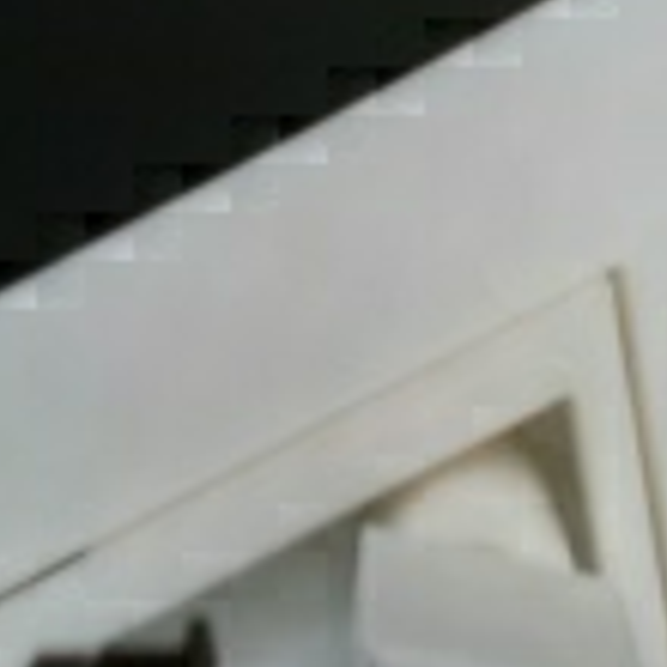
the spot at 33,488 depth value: 12 centimetres
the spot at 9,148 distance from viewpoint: 15 centimetres
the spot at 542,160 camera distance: 11 centimetres
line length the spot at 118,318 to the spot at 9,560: 2 centimetres
